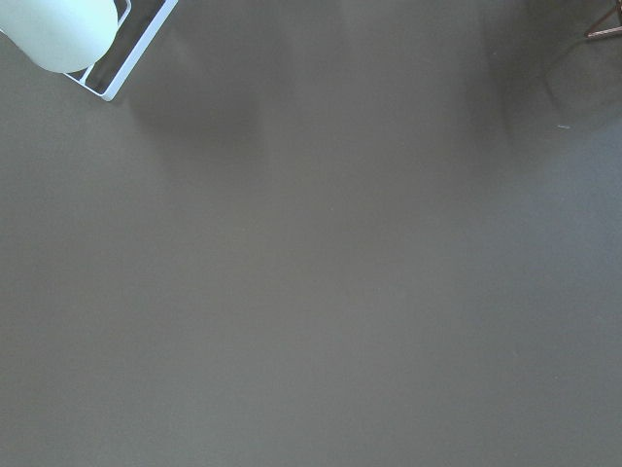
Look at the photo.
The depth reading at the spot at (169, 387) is 40cm.
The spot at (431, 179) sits 40cm from the camera.
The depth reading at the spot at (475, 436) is 39cm.
